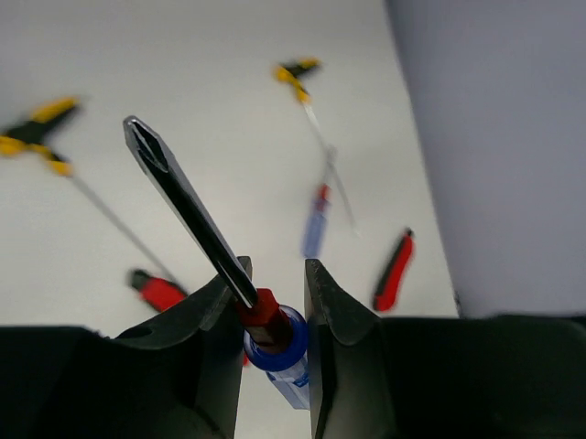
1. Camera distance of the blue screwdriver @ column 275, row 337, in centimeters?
10.9 cm
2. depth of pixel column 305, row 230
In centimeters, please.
47.4 cm
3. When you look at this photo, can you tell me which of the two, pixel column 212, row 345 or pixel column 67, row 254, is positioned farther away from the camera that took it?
Pixel column 67, row 254
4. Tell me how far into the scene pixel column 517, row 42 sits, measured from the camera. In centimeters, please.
52.3 cm
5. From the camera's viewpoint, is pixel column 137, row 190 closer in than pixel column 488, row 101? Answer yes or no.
Yes
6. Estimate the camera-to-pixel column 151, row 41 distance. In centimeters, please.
37.4 cm
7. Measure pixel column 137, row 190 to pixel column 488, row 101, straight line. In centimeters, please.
54.8 cm
